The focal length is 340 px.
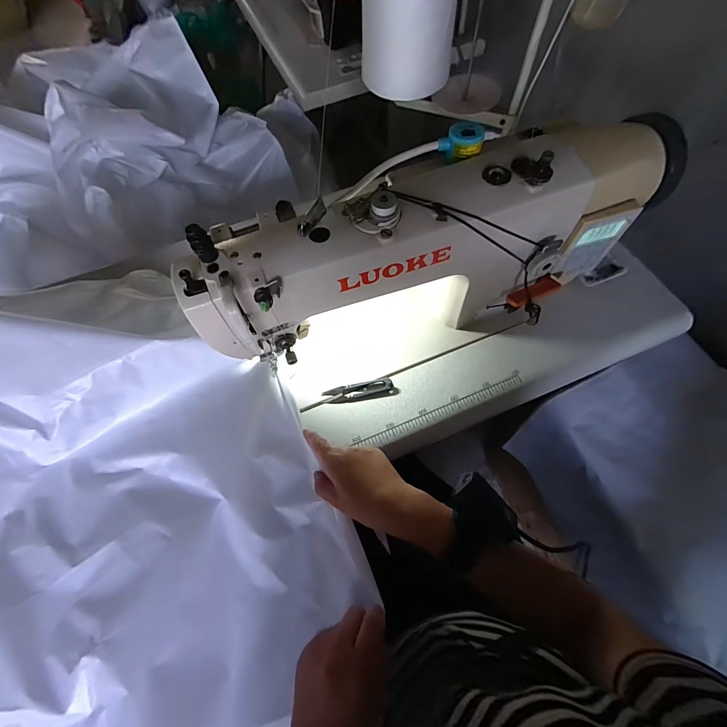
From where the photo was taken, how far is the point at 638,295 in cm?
52.7

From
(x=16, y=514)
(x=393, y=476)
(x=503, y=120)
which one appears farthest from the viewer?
(x=503, y=120)

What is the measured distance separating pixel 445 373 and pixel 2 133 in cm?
118.6

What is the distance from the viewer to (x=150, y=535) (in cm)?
40.6

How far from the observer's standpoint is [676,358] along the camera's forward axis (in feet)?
2.340

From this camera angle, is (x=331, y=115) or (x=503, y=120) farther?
(x=331, y=115)

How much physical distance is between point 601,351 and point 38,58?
183.7cm

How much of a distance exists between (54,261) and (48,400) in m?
0.577

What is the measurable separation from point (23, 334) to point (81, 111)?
687 millimetres

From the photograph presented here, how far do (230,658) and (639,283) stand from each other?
30.85 inches

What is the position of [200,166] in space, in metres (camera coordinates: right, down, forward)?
(-0.534, -0.645, 1.104)

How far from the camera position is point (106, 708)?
34.2 cm

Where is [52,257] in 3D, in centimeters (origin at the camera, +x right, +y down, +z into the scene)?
(-72.4, -24.7, 78.5)

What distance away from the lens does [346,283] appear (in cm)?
35.1

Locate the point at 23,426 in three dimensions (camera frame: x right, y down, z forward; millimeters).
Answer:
(-418, 77, 414)

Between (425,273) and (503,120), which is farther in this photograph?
(503,120)

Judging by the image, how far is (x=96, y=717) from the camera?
343mm

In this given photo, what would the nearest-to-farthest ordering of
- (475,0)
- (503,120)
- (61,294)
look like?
(61,294) < (503,120) < (475,0)

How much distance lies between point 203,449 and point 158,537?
110 millimetres

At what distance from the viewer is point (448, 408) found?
0.483m

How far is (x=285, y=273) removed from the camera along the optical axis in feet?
1.063

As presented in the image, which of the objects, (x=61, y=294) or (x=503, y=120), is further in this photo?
(x=503, y=120)

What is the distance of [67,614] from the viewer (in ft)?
1.224
